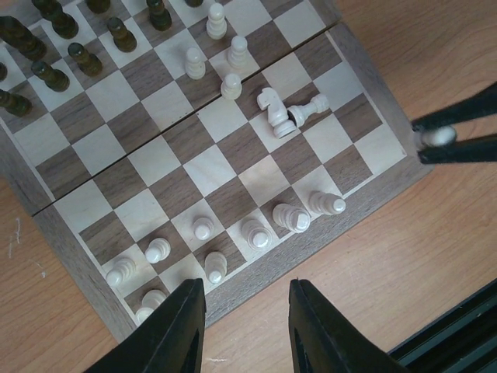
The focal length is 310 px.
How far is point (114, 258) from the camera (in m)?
0.23
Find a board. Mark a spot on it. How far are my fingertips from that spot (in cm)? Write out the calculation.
Where the fingertips would meet: at (247, 297), depth ≈ 9.5 cm
Board: at (135, 167), depth ≈ 22.8 cm
Forward = object depth - fingertip depth = 22.8 - 9.5 = 13.3 cm
Right of the fingertips ≈ -8.4 cm
Down from the fingertips ≈ -5.0 cm
Total distance = √(forward² + right² + down²) = √(13.3² + (-8.4)² + (-5.0)²) = 16.5 cm
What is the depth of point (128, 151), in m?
0.23
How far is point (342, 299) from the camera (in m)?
0.26
